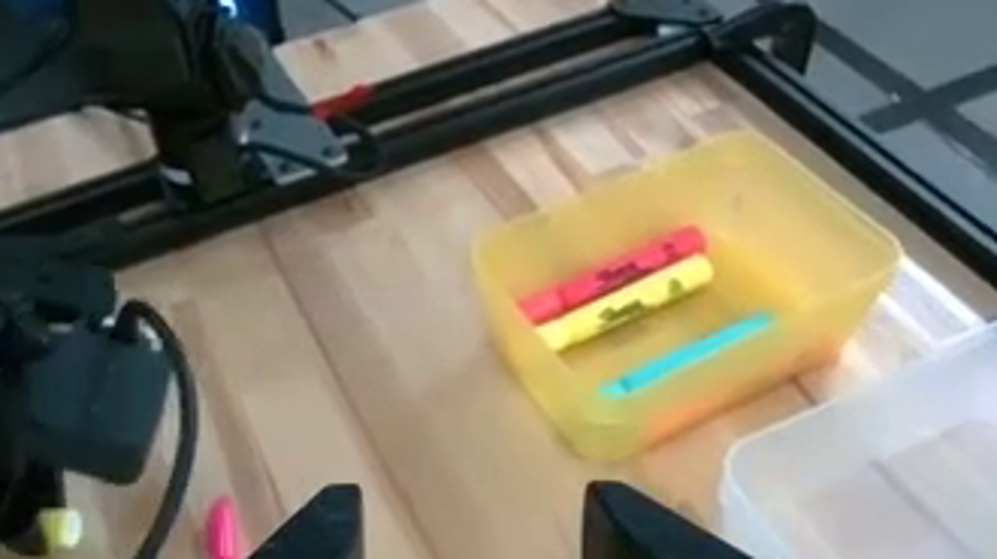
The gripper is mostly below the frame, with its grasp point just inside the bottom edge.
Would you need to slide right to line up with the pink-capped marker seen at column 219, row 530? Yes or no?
no

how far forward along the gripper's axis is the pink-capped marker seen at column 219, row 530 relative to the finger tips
325 mm

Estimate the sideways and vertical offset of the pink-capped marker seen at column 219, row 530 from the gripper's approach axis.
left 98 mm; down 186 mm

